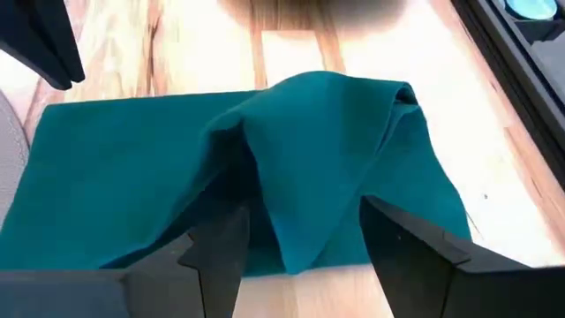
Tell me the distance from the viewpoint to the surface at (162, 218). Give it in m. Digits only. 0.149
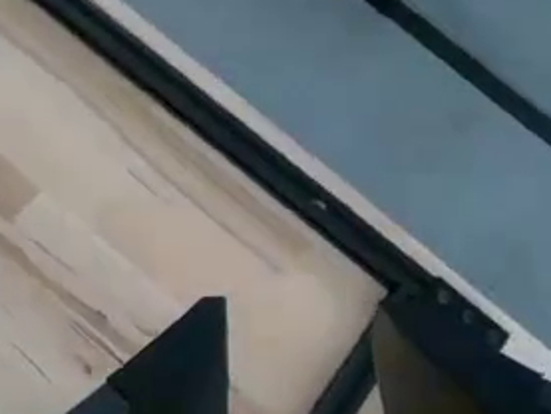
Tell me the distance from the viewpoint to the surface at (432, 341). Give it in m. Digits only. 0.087
